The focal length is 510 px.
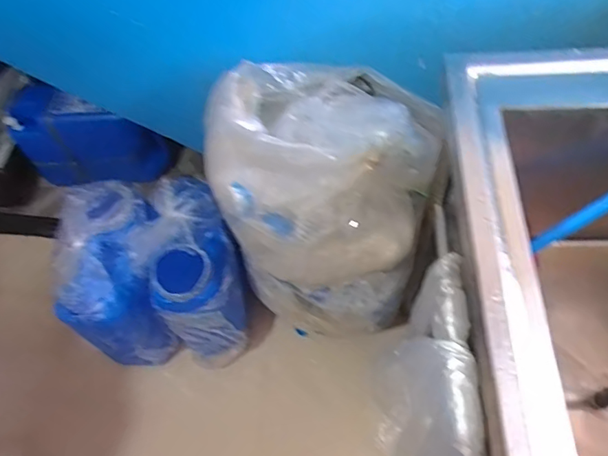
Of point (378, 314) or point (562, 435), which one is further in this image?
point (378, 314)

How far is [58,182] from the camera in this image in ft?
6.014

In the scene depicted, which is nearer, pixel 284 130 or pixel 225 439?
pixel 284 130

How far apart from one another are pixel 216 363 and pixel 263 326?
0.575 feet

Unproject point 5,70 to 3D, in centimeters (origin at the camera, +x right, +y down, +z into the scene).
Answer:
(-116.9, -61.8, 201.2)

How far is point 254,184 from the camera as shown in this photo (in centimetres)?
89.6

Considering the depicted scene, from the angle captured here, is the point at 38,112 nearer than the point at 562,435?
No

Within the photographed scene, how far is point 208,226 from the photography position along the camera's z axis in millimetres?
1169

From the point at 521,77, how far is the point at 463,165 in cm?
18.3

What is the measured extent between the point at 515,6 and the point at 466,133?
37.0 centimetres

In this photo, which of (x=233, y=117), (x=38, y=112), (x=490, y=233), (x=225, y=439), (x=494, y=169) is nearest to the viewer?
(x=490, y=233)

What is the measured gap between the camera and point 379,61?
1004 millimetres

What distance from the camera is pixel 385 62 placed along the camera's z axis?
3.266 ft

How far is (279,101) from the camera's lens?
97.6 cm

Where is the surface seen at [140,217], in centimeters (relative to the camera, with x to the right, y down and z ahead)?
(-38.6, -2.5, 121.4)

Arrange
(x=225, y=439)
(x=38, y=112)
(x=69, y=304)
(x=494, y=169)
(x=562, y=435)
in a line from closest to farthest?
(x=562, y=435) < (x=494, y=169) < (x=69, y=304) < (x=225, y=439) < (x=38, y=112)

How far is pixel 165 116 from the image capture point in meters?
1.644

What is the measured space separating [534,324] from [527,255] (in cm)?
7.7

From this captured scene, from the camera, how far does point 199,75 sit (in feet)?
5.569

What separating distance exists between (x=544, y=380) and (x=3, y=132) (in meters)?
1.742

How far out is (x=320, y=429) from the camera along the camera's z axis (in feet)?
4.552

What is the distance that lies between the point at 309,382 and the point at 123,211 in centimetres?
67.7

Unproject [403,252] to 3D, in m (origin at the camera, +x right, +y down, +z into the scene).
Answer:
(0.179, 0.044, 0.926)
